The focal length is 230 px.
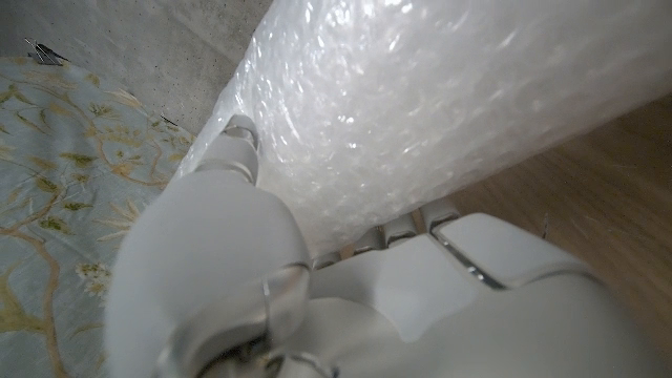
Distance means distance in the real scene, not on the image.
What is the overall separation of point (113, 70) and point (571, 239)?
123.0cm

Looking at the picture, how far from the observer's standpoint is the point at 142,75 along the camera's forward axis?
818 millimetres

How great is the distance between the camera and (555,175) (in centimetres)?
19.0

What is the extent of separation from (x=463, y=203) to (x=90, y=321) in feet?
1.726

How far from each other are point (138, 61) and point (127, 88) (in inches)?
4.78

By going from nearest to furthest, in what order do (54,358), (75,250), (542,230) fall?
1. (542,230)
2. (54,358)
3. (75,250)

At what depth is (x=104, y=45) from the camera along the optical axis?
0.792 metres

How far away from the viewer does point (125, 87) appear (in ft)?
2.802

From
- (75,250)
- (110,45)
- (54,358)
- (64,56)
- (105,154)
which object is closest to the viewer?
(54,358)

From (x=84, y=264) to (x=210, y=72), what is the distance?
1.997 ft

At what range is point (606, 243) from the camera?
0.140 metres

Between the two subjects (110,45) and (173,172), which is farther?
(110,45)

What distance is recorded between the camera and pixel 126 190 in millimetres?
504

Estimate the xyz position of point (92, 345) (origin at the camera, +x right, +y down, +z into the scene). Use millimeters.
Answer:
(-329, 192, 323)

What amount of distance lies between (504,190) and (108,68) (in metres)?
1.204

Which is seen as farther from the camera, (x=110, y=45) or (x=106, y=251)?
(x=110, y=45)

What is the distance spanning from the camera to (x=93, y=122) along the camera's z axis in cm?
57.7

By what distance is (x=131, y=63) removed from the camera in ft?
2.636

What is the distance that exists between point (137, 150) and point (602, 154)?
2.650 feet

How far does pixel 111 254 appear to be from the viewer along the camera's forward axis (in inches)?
16.10

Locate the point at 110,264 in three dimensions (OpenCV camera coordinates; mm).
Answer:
(-376, 109, 399)

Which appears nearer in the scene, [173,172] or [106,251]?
[106,251]

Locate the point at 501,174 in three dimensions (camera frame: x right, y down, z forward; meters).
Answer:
(0.175, -0.019, 0.240)
